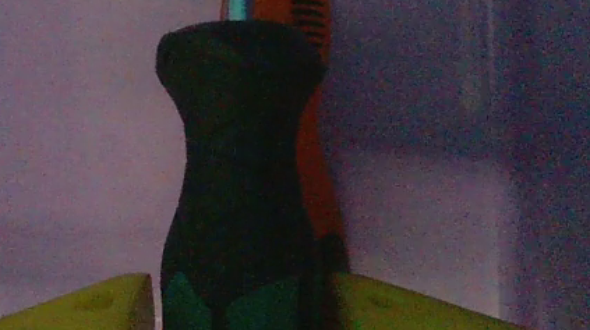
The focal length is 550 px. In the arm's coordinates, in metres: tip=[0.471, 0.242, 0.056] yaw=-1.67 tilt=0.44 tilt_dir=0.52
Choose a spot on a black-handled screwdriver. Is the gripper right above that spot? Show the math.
Black-handled screwdriver: at (237, 163)
Spot straight below the gripper: (240, 301)
Gap right in the image ≈ 0.005 m
Gap up in the image ≈ 0.028 m
Image right, in the arm's axes = (cos(yaw), sin(yaw)) = (cos(-1.67), sin(-1.67)) = (-0.099, -0.995)
Image up, in the arm's axes = (-sin(yaw), cos(yaw)) = (0.995, -0.099)
Move = gap right · image right + gap up · image up = 0.005 · (-0.099, -0.995) + 0.028 · (0.995, -0.099) = (0.027, -0.008) m
Target = tip + move = (0.471, 0.242) + (0.027, -0.008) = (0.498, 0.234) m
Distance to move = √(0.027² + (-0.008)²) = 0.028 m
Lined up (within 0.02 m)? 0.028 ≥ 0.02, so no
